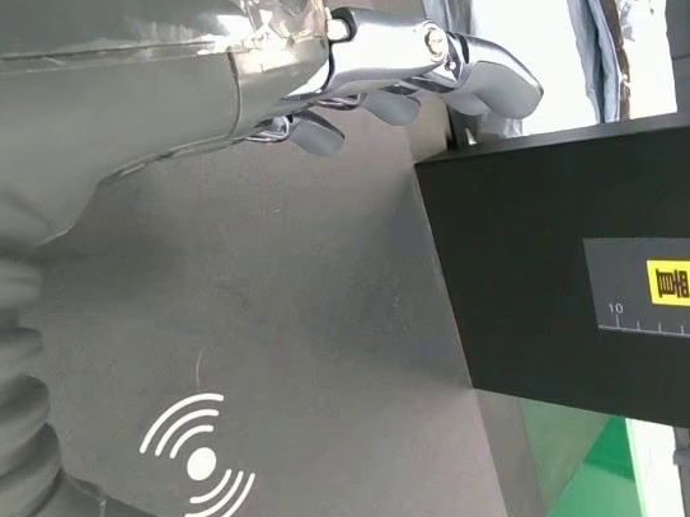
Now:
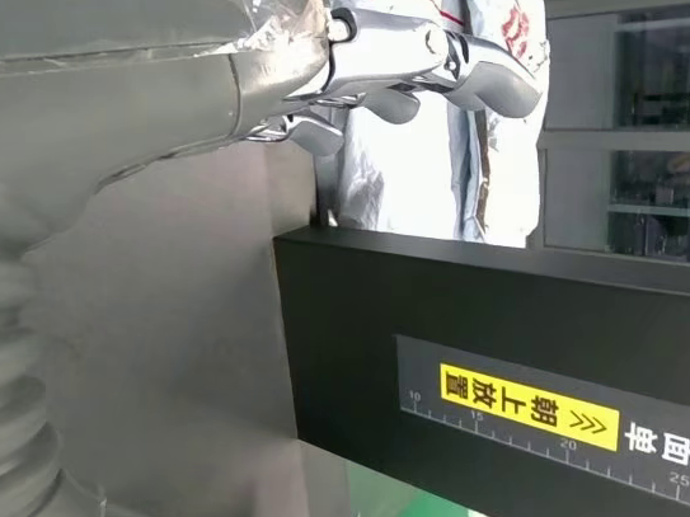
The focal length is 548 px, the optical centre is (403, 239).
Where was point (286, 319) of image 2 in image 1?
[441, 255]
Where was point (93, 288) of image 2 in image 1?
[246, 229]
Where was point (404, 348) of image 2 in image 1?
[595, 254]
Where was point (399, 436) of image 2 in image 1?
[600, 361]
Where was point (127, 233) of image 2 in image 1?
[269, 166]
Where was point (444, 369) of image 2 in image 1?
[652, 266]
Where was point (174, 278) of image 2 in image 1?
[323, 215]
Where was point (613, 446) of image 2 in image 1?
out of view
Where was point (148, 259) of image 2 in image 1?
[294, 195]
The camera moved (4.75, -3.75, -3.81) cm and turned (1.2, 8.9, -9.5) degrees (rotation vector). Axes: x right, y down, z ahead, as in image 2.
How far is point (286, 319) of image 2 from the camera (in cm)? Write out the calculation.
Match in image 1: (441, 255)
Lens distortion: small
With the camera's turn undone = (441, 255) rotated by (-1.2, -8.9, 9.5) degrees = (352, 266)
Disparity in x = 352 - 286 = 66 px
Pixels from centre = 352 - 403 = -51 px
Depth = (focal length * move right - pixels from centre * move ahead) / disparity = (548 * 4.75 - (-51) * (-3.81)) / 66 = (2603 - 194.31) / 66 = 2408.69 / 66 = 36.5 cm
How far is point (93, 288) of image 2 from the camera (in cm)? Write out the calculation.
Match in image 1: (246, 229)
Lens distortion: small
With the camera's turn undone = (246, 229) rotated by (-1.2, -8.9, 9.5) degrees = (152, 206)
Disparity in y = 206 - 288 = -82 px
Pixels from centre = 206 - 239 = -33 px
Depth = (focal length * move down - pixels from centre * move ahead) / disparity = (548 * (-3.75) - (-33) * (-3.81)) / (-82) = (-2055 - 125.73) / (-82) = -2180.73 / (-82) = 26.6 cm
